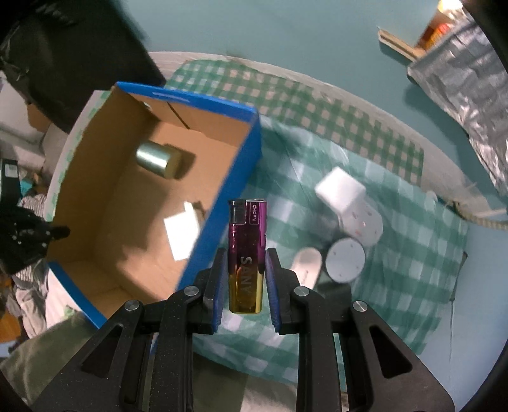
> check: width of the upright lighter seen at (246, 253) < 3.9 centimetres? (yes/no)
yes
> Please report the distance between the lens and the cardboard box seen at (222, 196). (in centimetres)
around 17.9 centimetres
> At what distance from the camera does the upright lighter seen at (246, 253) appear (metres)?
around 0.110 metres
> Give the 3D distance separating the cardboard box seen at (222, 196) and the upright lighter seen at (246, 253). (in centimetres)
around 8.0 centimetres
